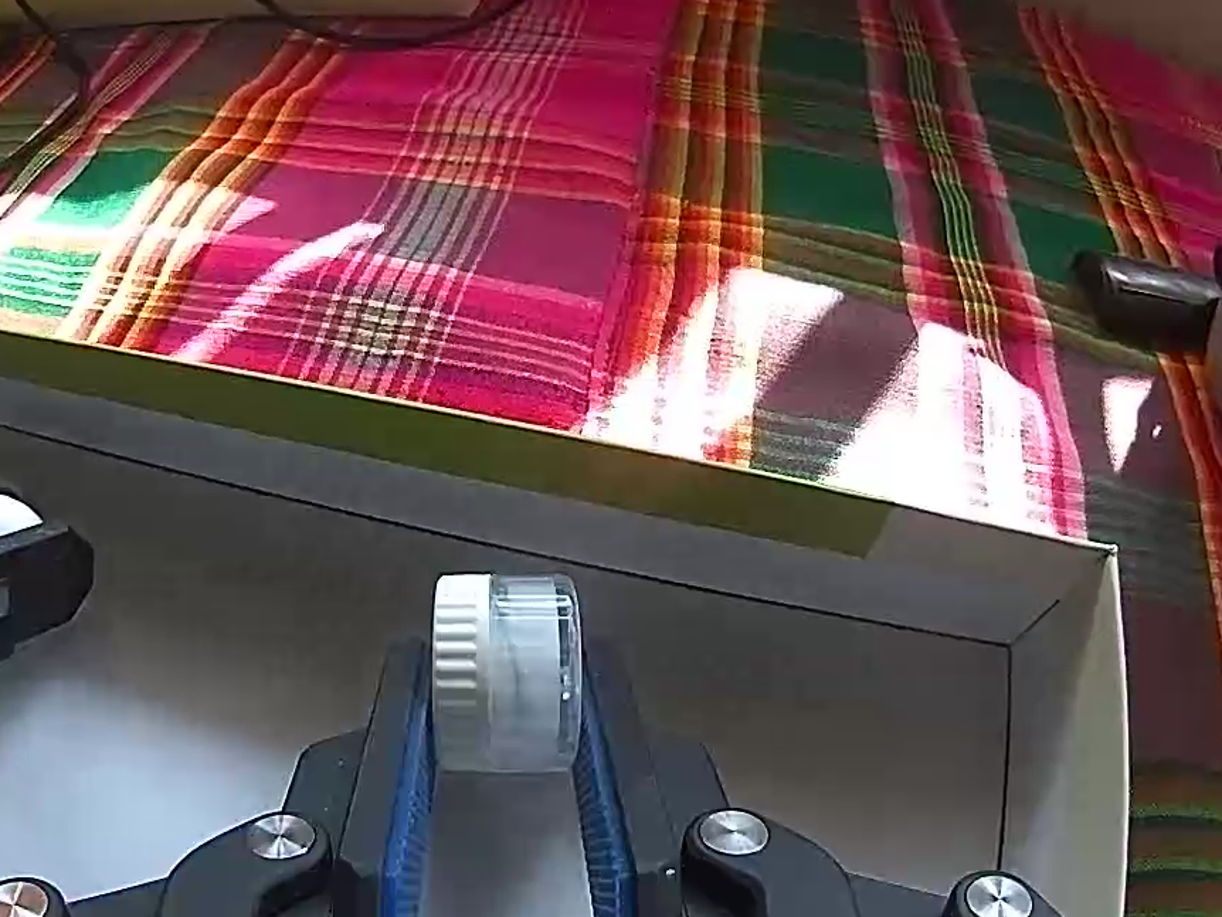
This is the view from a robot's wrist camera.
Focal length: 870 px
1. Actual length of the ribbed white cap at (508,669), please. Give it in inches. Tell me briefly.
Tip to tip, the ribbed white cap at (508,669) measures about 1.0 in.
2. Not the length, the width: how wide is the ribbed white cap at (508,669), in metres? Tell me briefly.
Edge to edge, the ribbed white cap at (508,669) spans 0.018 m.
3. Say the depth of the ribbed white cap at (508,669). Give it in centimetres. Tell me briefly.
The range from the camera to the ribbed white cap at (508,669) is 10.2 cm.
